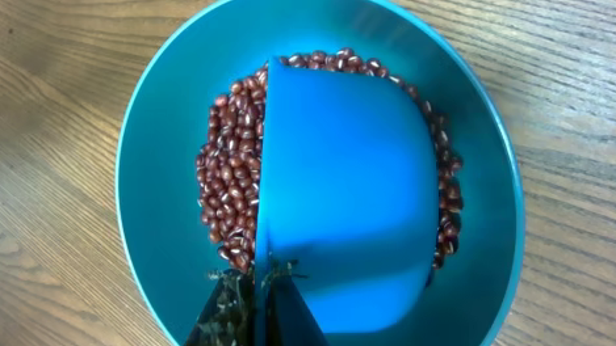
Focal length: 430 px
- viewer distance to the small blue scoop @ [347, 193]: 10.2 centimeters
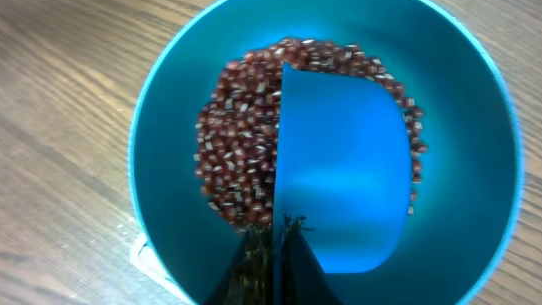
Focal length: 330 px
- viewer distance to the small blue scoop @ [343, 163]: 10.2 centimeters
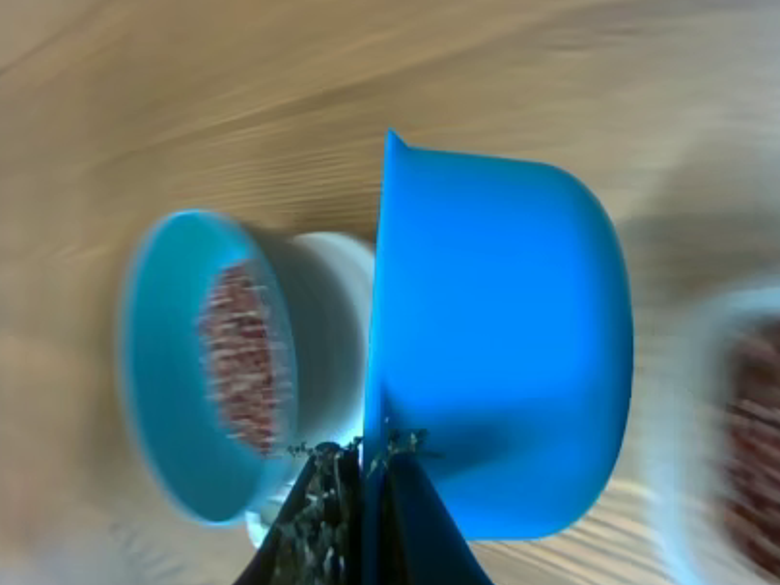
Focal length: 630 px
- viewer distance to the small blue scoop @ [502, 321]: 10.3 centimeters
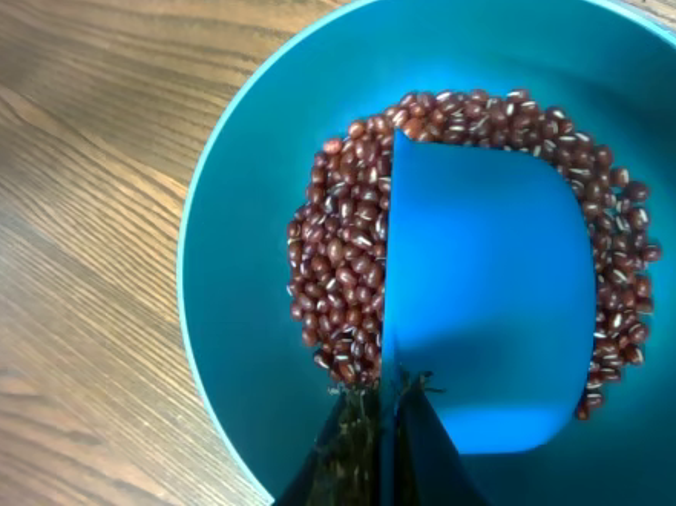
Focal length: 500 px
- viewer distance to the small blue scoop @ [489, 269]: 10.2 centimeters
